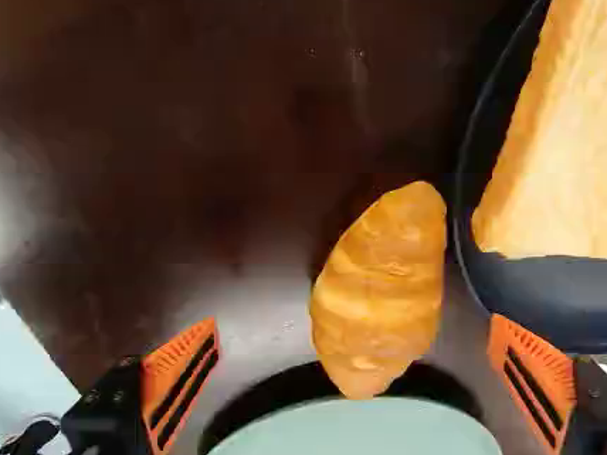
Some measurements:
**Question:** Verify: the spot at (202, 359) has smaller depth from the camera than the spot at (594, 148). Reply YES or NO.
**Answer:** NO

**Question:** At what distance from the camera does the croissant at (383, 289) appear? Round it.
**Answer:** 15 centimeters

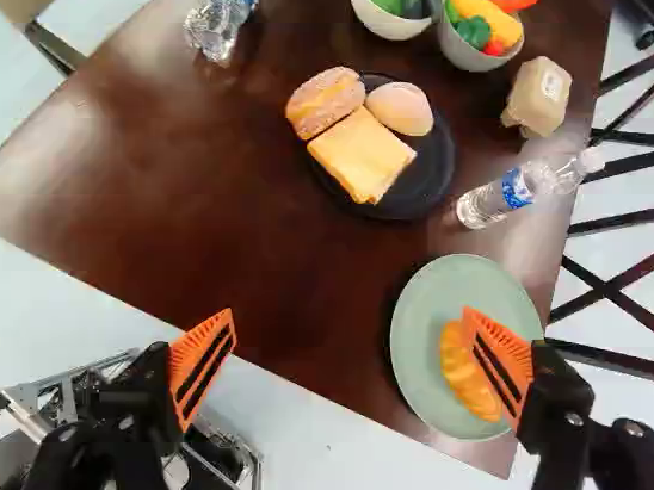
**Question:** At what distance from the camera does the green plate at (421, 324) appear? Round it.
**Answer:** 40 centimeters

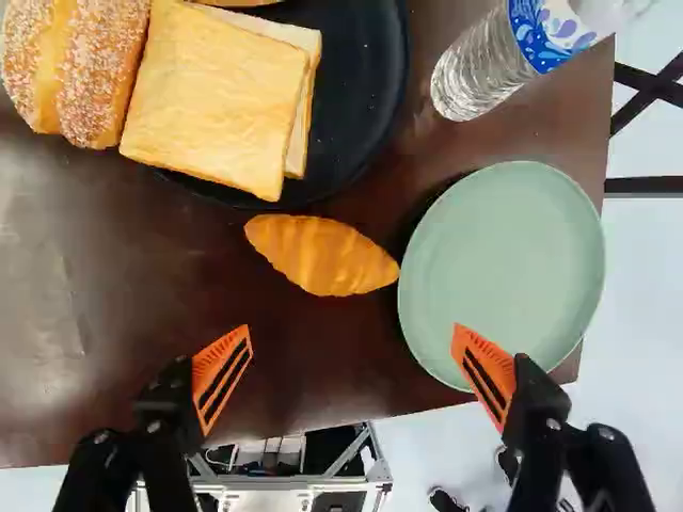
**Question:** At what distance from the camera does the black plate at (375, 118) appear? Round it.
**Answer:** 22 centimeters

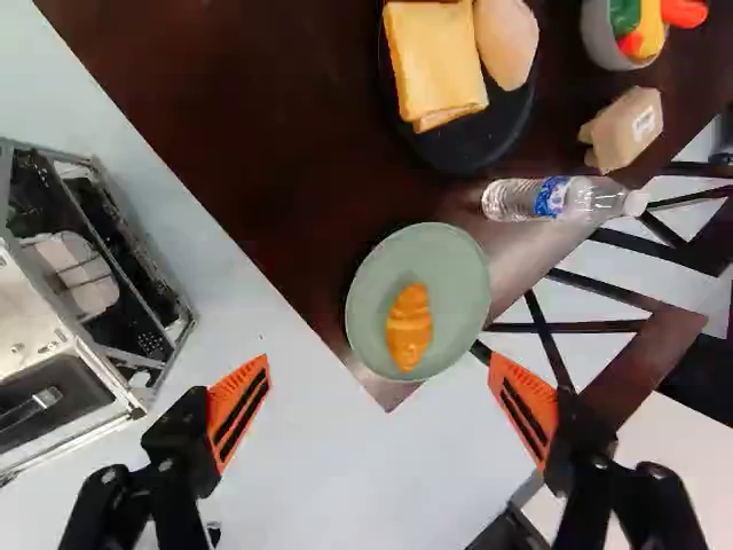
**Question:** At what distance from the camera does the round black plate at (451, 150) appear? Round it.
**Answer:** 38 centimeters

